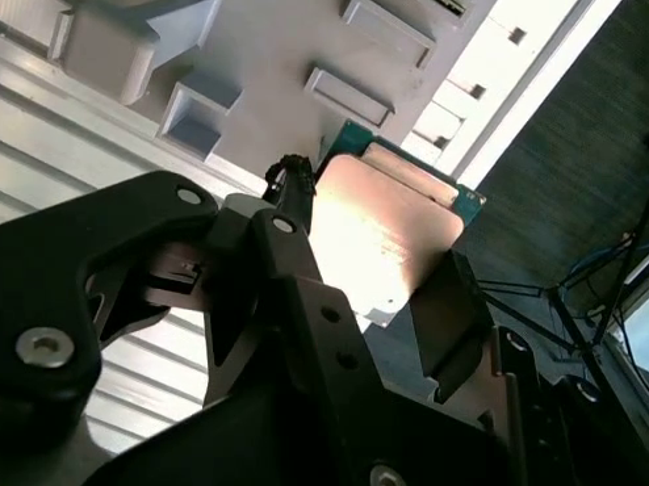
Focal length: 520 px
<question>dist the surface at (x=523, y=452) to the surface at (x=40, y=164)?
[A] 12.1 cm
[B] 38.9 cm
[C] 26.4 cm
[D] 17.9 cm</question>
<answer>[B] 38.9 cm</answer>
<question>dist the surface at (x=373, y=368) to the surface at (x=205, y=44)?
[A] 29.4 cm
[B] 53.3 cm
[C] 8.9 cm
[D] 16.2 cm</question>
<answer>[A] 29.4 cm</answer>
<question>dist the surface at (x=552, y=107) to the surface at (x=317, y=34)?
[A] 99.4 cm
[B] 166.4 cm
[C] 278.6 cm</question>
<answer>[A] 99.4 cm</answer>
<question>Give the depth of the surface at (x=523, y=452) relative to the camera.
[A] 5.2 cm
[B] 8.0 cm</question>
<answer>[B] 8.0 cm</answer>
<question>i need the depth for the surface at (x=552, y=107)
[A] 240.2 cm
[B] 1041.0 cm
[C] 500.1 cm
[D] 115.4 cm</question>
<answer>[D] 115.4 cm</answer>
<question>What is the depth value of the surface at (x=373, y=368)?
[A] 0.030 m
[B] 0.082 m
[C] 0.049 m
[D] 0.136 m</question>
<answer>[B] 0.082 m</answer>
